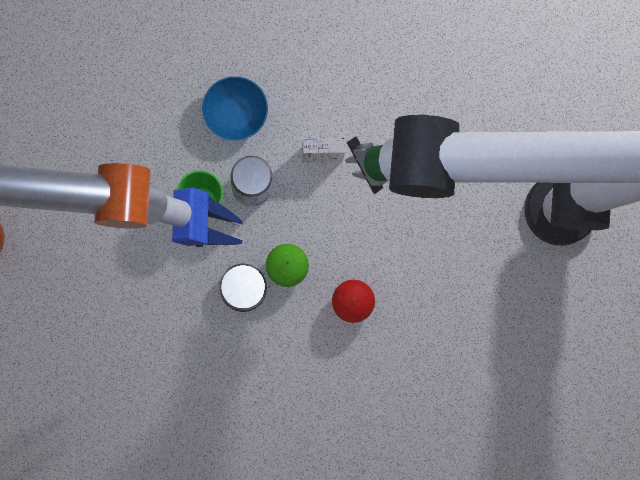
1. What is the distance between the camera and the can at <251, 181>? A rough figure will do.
Looks like 8 ft.
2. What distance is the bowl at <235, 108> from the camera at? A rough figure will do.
Estimated at 8 ft.
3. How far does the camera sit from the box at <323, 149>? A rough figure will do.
I'd estimate 8 ft.
